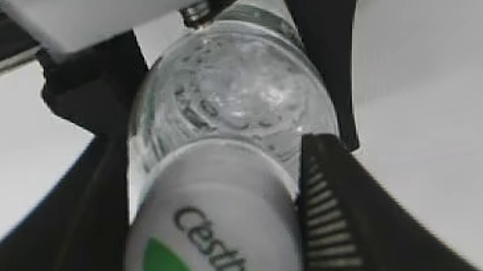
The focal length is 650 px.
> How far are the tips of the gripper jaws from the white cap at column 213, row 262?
Close to 1.7 cm.
